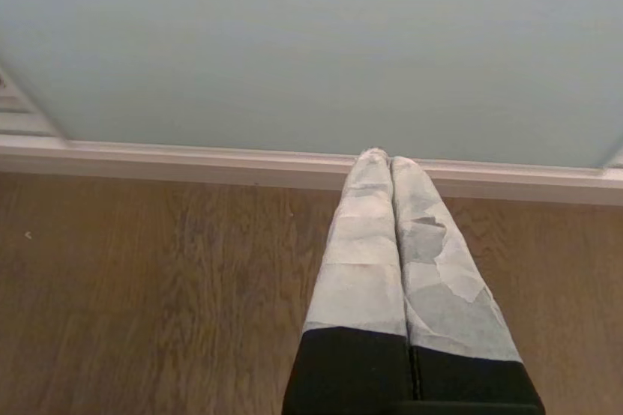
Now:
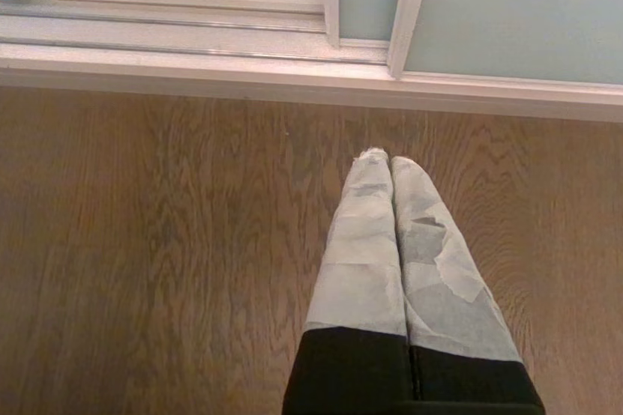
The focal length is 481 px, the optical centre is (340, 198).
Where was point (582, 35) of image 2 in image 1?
[536, 125]
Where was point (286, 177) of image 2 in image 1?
[289, 252]
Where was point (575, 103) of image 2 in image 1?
[542, 186]
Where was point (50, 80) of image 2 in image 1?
[86, 168]
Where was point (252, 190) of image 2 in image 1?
[258, 263]
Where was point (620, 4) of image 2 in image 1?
[561, 98]
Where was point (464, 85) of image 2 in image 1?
[444, 171]
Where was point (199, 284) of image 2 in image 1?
[207, 349]
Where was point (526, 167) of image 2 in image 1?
[505, 244]
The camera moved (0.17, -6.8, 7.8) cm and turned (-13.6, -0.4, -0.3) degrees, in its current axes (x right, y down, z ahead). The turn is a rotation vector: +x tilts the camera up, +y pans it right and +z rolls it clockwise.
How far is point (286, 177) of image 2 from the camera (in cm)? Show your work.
Same point in image 1: (289, 252)
Lens distortion: small
Corrected for the turn = (289, 252) rotated by (13.6, 0.4, 0.3) degrees = (292, 137)
Shift in y = 137 - 177 = -40 px
Pixels from centre = 137 - 198 = -61 px
Depth = (focal length * move down - pixels from centre * move ahead) / shift = (481 * (-6.8) - (-61) * 7.8) / (-40) = (-3270.8 - (-475.8)) / (-40) = -2795 / (-40) = 69.9 cm
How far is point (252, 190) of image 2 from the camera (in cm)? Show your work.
Same point in image 1: (258, 263)
Lens distortion: small
Corrected for the turn = (258, 263) rotated by (13.6, 0.4, 0.3) degrees = (262, 148)
Shift in y = 148 - 190 = -42 px
Pixels from centre = 148 - 198 = -50 px
Depth = (focal length * move down - pixels from centre * move ahead) / shift = (481 * (-6.8) - (-50) * 7.8) / (-42) = (-3270.8 - (-390)) / (-42) = -2880.8 / (-42) = 68.6 cm
